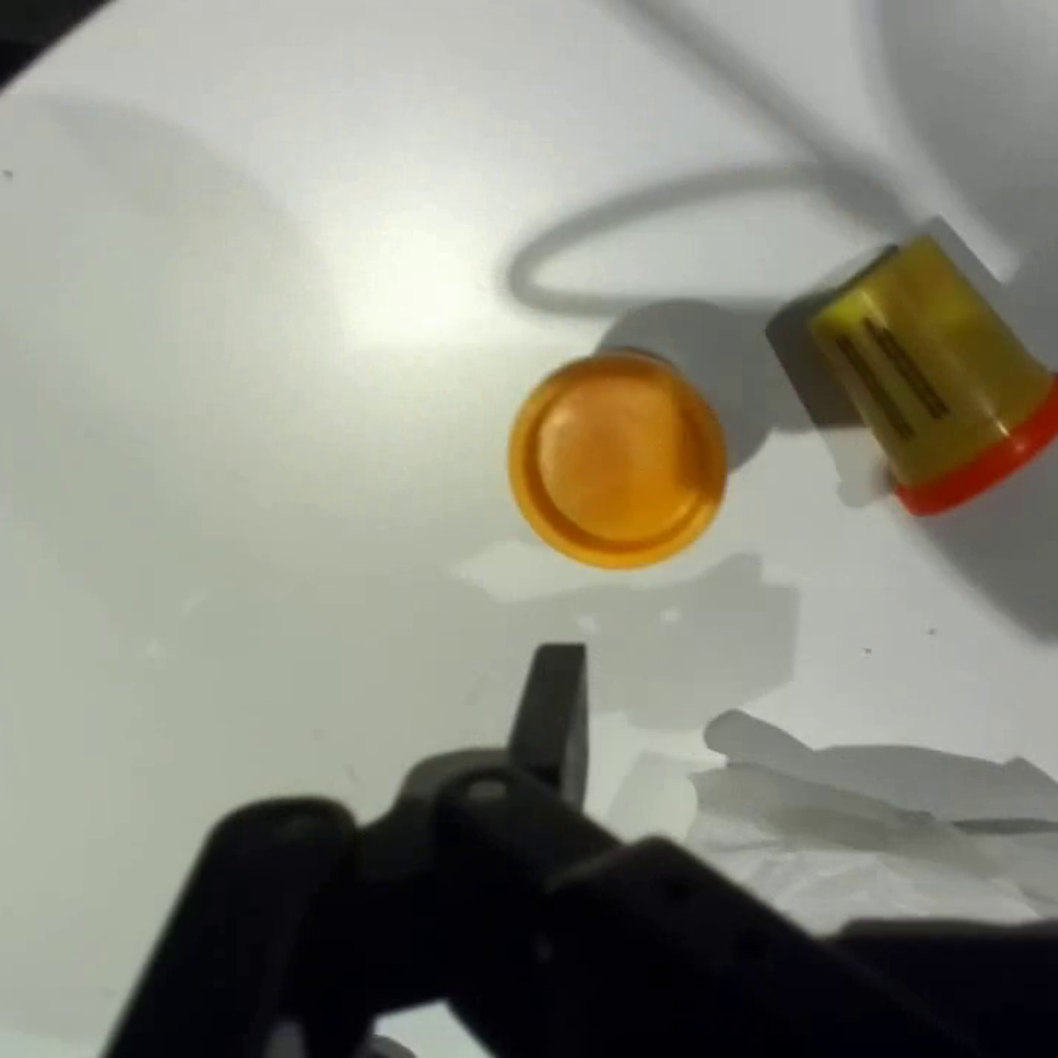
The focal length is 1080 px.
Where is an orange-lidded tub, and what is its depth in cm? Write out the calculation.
Position in the image: (616, 459)
Opposite edges: (509, 472), (725, 448)
Apparent span = √((725 − 509)² + (472 − 448)²) = 217 px
Actual span ≈ 5.0 cm
Distance from the camera = focal length × actual span ÷ apparent span = 1080 × 5.0 ÷ 217 = 24.9 cm
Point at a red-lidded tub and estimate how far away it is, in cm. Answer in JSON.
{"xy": [944, 381], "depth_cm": 25.2}
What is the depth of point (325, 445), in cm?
30.5
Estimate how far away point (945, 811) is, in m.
0.343
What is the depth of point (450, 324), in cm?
29.2
